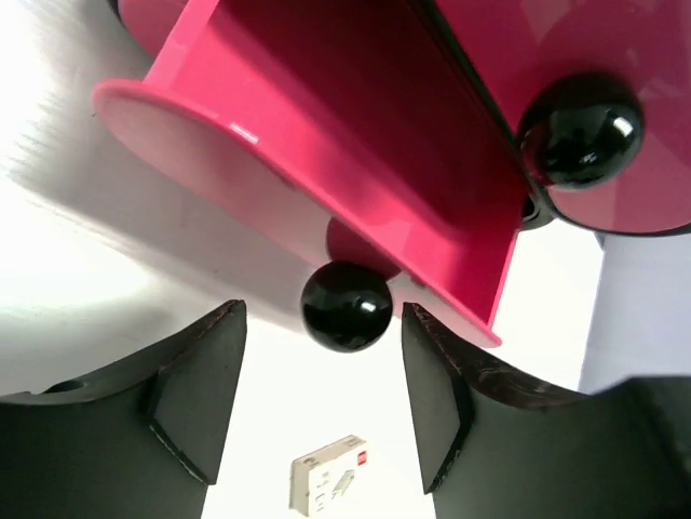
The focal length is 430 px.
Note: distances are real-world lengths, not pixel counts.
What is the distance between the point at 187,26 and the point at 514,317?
470mm

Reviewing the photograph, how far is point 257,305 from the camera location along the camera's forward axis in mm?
231

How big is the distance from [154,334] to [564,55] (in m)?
0.186

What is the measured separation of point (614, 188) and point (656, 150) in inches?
1.00

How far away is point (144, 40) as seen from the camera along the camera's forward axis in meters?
0.157

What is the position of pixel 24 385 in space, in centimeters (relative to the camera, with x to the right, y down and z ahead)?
(-11.9, 4.6, 15.9)

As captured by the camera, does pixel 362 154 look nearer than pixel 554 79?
No

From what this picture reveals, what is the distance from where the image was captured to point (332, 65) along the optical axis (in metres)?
0.154

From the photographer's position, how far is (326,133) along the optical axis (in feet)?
0.523

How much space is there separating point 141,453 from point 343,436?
23.6 cm

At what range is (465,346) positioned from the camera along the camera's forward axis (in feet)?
0.327

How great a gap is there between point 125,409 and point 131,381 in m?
0.012

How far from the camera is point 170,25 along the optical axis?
14.2 cm

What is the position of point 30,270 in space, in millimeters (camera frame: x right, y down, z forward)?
(-115, 3, 157)

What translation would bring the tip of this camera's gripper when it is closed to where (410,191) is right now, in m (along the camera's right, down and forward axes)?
(0.039, -0.049, 0.043)

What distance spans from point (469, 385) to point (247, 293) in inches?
6.53

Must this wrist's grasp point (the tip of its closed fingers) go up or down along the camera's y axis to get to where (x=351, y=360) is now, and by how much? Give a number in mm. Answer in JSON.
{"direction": "down", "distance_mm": 49}

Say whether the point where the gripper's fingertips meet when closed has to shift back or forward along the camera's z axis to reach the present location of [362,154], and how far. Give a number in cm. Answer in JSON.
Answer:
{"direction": "forward", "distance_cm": 2.2}

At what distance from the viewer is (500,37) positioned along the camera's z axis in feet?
0.354

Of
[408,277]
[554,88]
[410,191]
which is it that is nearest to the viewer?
[554,88]

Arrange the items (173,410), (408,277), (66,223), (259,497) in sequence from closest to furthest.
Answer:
(173,410), (408,277), (66,223), (259,497)

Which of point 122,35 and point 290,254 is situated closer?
point 122,35

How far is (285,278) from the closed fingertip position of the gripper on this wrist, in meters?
0.097

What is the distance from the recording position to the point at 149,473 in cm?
7.6

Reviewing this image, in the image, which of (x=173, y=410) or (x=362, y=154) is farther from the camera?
(x=362, y=154)

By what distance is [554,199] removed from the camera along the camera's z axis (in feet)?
0.557

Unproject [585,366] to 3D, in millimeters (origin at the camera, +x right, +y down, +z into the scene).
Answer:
(435, 179, 736)
